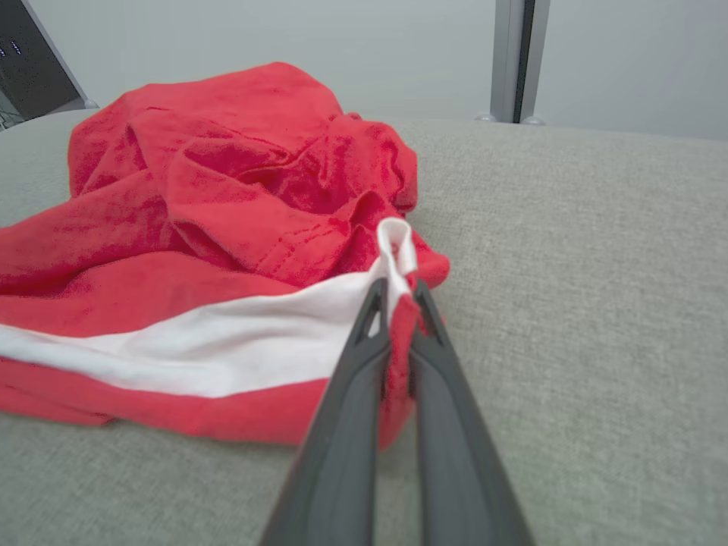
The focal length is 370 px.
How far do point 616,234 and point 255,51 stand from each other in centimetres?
69.0

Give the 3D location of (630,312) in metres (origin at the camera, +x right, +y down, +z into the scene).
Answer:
(0.102, 0.015, 0.133)

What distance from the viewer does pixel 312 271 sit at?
11.8 cm

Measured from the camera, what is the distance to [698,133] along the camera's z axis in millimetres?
436

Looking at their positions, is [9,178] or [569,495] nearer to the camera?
[569,495]

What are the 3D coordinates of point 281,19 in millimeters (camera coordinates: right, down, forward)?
(-131, -405, 600)

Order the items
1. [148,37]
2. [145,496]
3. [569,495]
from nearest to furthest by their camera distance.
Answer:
[569,495], [145,496], [148,37]

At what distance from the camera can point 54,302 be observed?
6.14 inches

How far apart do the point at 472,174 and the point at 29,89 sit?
7.697 feet

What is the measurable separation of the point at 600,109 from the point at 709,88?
0.404 feet

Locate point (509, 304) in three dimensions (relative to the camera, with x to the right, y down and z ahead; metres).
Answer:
(0.058, 0.012, 0.145)

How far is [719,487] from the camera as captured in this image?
0.300 ft

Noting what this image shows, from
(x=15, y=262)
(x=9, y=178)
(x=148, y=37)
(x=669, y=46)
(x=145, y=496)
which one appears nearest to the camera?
(x=145, y=496)

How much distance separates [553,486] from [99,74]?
3.802 ft

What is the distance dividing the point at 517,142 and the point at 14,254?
0.904 feet

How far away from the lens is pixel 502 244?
0.557ft

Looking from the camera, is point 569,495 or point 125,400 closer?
point 569,495

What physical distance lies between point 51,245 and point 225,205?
3.29 inches

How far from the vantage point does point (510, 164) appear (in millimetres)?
225

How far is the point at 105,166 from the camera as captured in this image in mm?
171

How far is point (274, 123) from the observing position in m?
0.15

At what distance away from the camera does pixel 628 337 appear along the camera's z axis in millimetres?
126

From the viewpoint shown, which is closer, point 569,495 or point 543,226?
point 569,495
